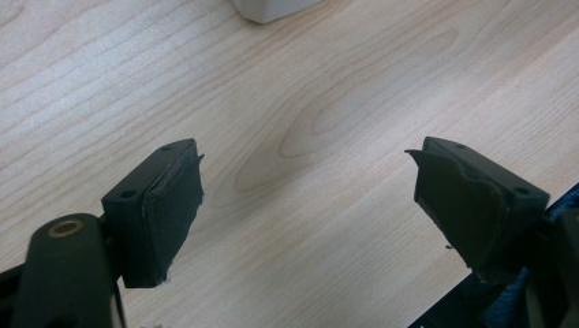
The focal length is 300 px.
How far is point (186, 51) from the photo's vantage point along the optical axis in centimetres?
15.1

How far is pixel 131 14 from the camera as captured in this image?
0.478ft

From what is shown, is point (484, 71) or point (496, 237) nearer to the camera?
point (496, 237)

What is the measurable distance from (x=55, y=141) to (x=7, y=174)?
0.026 meters

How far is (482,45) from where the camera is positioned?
17.7cm

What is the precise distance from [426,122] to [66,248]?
175mm

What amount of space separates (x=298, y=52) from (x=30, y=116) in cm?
13.5

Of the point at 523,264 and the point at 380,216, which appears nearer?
the point at 523,264

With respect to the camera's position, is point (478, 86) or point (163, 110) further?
point (478, 86)

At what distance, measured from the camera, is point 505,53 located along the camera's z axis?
0.180 metres

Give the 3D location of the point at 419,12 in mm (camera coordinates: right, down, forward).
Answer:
(75, -87, 170)

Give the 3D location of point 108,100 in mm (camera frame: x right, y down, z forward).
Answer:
(-90, -32, 146)

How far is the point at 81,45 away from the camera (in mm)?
143

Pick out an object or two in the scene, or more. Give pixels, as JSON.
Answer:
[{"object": "box", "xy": [273, 7]}]

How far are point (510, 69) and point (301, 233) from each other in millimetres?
162

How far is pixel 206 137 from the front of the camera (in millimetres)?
154

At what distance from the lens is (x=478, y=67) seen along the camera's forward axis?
17.8 cm

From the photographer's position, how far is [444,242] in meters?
0.179
